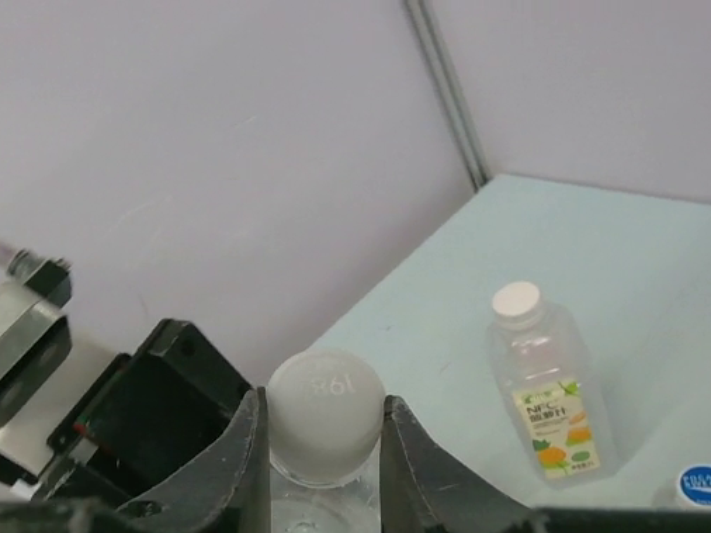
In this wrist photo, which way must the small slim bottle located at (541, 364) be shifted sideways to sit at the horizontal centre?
left

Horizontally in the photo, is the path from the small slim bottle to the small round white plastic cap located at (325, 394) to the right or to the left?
left

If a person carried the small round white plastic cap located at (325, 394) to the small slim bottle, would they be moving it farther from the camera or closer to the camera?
farther

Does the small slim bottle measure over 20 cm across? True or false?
false

